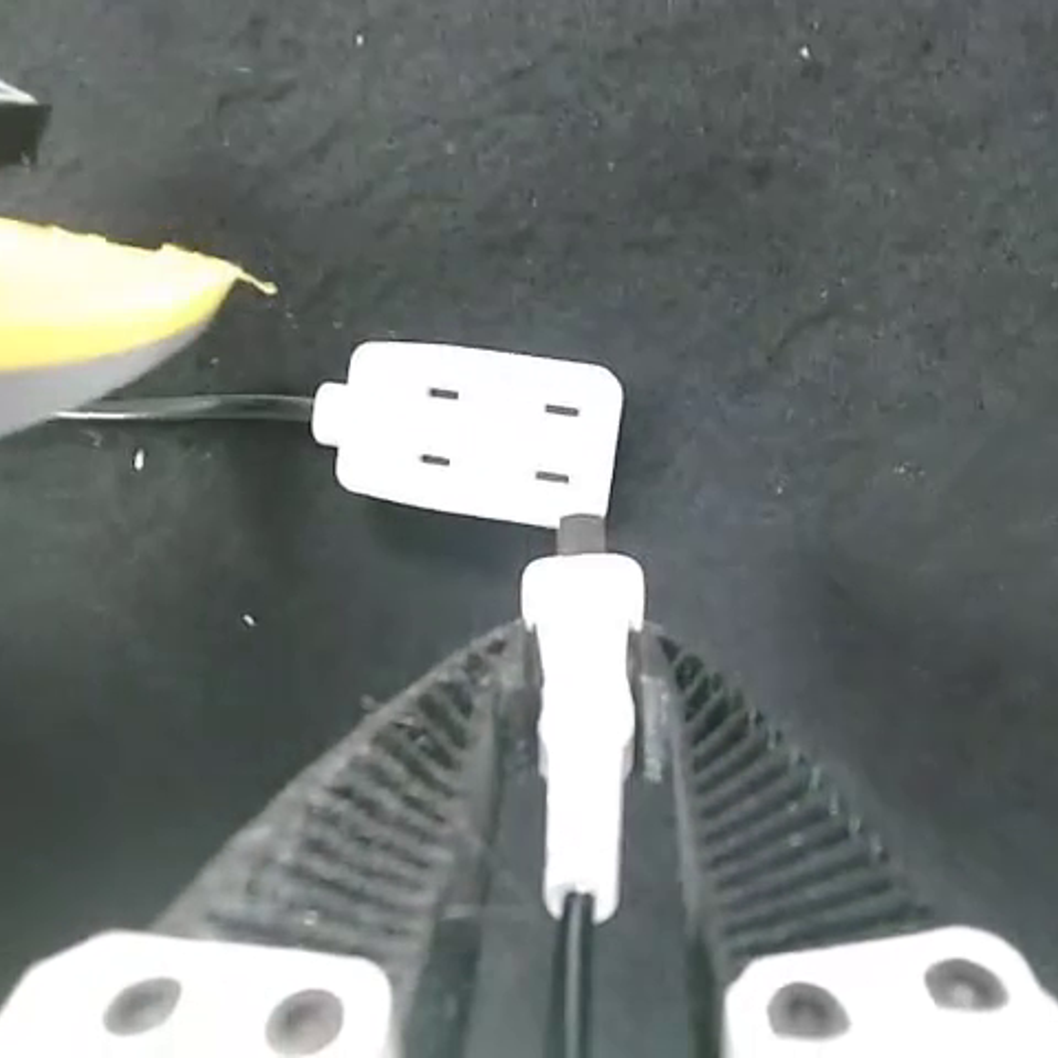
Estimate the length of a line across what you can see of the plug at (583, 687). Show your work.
True span ≈ 4.1 cm
Endpoints: (583, 556), (583, 891)
Apparent span = 891 - 556 = 335 px
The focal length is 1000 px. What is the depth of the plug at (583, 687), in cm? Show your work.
Distance from the camera = focal length × true span / apparent span = 1000 × 4.1 / 335 = 12.2 cm
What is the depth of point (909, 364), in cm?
19.8
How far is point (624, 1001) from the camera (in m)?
0.199
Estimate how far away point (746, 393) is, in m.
0.197
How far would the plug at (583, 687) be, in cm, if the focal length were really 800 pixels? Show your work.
Distance from the camera = focal length × true span / apparent span = 800 × 4.1 / 335 = 9.8 cm
